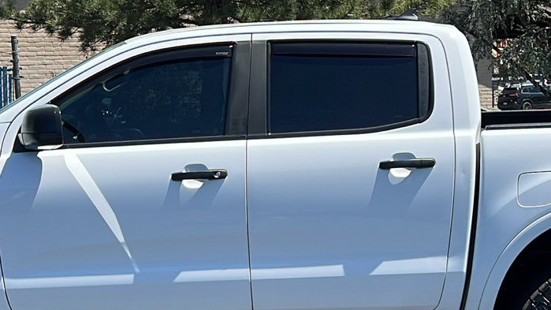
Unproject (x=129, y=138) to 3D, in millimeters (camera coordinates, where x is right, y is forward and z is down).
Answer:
(-694, 5366, -78)

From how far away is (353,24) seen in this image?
5559 millimetres

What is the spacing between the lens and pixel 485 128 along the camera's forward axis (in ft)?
17.7

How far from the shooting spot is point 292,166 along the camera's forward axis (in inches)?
205

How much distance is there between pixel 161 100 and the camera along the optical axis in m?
5.41

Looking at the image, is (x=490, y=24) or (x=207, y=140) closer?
(x=207, y=140)

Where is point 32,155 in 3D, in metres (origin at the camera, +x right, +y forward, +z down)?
(-1.13, 5.27, 0.00)

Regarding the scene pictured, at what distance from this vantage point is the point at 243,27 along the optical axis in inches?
218

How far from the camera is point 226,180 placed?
5.20 m

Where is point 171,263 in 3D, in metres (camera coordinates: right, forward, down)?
(-0.48, 5.19, 0.50)

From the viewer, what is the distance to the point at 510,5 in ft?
78.1

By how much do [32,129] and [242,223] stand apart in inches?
41.2

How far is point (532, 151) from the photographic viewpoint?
5252mm

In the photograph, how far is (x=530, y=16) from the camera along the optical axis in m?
24.7

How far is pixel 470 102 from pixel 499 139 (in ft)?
0.74

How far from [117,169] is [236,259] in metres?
0.69

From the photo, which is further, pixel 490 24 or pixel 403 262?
pixel 490 24

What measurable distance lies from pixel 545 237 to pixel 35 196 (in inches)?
96.6

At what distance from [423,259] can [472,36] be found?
1987cm

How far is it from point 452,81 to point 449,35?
0.28 m

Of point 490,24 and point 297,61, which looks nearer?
point 297,61
